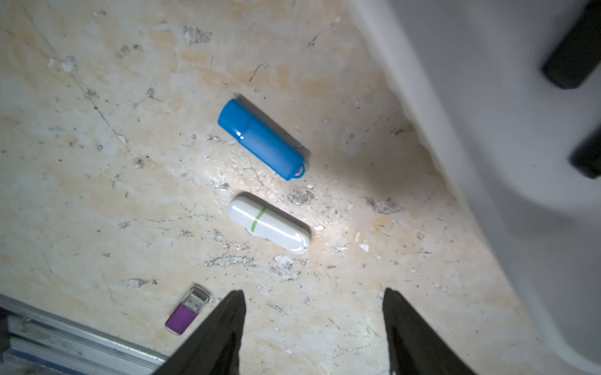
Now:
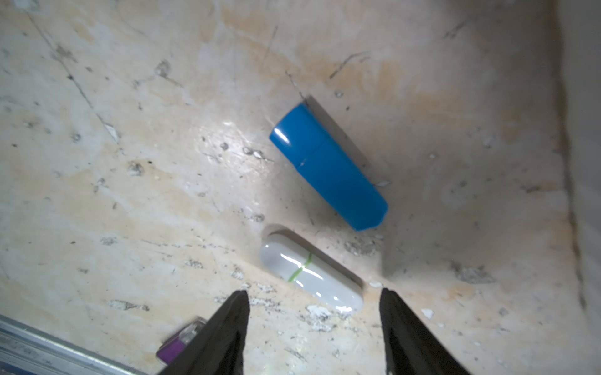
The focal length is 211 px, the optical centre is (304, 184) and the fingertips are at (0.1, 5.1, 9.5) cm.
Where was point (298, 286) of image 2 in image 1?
[263, 239]
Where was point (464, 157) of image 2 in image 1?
[346, 117]
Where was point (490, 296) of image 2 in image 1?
[404, 223]
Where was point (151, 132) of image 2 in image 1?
[146, 135]
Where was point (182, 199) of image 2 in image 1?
[172, 181]
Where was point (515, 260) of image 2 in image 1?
[410, 189]
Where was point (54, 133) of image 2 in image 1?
[85, 147]
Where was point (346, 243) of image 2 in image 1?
[289, 196]
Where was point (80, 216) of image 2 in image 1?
[103, 207]
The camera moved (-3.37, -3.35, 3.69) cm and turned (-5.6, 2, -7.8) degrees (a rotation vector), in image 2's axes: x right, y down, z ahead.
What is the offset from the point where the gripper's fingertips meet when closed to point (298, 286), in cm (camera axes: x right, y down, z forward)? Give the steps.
Match in image 1: (263, 239)
Lens distortion: small
With the camera's turn undone = (263, 239) rotated by (5.6, -2, 7.8) degrees = (251, 211)
Parallax in y = 211 - 286 = -75 px
Pixels from centre = 211 - 184 = 27 px
Depth = (focal length × move down - pixels from centre × move ahead) / parallax = (211 × (-3.35) - 27 × 3.69) / (-75) = (-706.85 - 99.63) / (-75) = -806.48 / (-75) = 10.8 cm
Right of the camera ≈ -0.3 cm
Down from the camera ≈ 4.9 cm
Offset = (right, down, depth) - fingertips = (-0.3, 4.9, 10.8) - (0.1, 5.1, 9.5) = (-0.4, -0.2, 1.3) cm
Between the fingers? maybe
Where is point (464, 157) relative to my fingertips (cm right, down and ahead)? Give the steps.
Match in image 1: (346, 117)
Lens distortion: small
With the camera's turn undone = (346, 117) rotated by (5.6, -2, 7.8) degrees = (350, 100)
Parallax in x = 350 - 464 = -114 px
Pixels from centre = 350 - 304 = 46 px
Depth = (focal length × move right - pixels from centre × move ahead) / parallax = (211 × (-3.37) - 46 × 3.69) / (-114) = (-711.07 - 169.74) / (-114) = -880.81 / (-114) = 7.7 cm
Right of the camera = (x - centre x) × depth / focal length = (464 - 304) × 7.7 / 211 = 5.8 cm
Down from the camera = (y - centre y) × depth / focal length = (157 - 184) × 7.7 / 211 = -1.0 cm
Offset = (right, down, depth) - fingertips = (5.8, -1.0, 7.7) - (0.1, 5.1, 9.5) = (5.7, -6.1, -1.8) cm
Between the fingers? no
